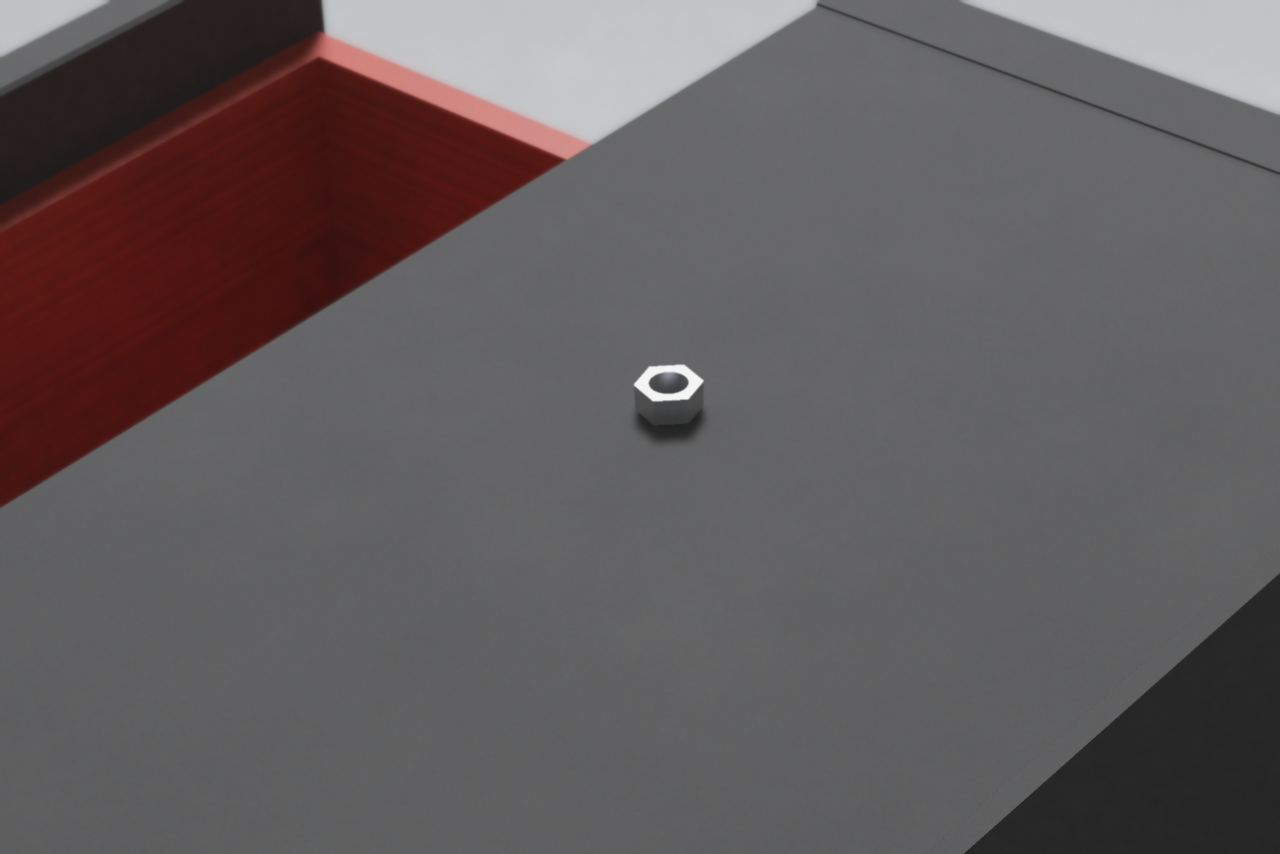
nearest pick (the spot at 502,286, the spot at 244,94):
spot at 502,286
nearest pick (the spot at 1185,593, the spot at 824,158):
spot at 1185,593
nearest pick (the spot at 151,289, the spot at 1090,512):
spot at 1090,512
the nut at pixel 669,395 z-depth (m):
0.569
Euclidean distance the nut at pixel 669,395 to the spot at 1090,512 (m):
0.070
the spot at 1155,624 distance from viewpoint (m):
0.526
